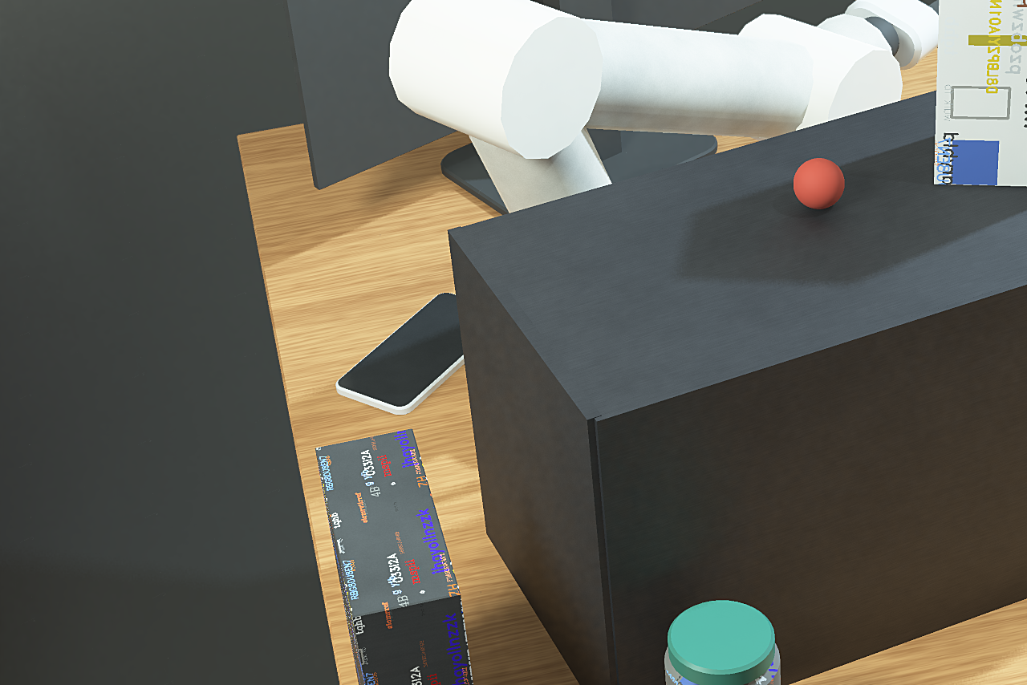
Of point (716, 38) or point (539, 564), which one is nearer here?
point (539, 564)

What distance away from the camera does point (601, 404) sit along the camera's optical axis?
1218mm

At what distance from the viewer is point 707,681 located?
123.5cm

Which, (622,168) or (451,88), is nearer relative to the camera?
(451,88)

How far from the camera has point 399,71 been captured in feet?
4.765

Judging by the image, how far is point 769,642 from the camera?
1.244 m

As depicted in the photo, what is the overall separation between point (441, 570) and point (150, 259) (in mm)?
2277

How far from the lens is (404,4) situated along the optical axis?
1.762 meters

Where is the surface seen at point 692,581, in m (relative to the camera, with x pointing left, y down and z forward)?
(-0.110, 0.148, 1.303)

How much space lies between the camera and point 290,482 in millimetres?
2881

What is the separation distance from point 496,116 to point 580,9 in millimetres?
473

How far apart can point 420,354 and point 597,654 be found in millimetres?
443

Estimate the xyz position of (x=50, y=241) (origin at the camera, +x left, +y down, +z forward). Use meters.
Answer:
(0.759, -0.166, 3.458)

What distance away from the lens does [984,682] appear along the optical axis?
137.2 cm

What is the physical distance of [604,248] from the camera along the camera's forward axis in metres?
1.353

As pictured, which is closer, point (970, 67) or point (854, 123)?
point (970, 67)

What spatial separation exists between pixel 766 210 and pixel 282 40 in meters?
2.715
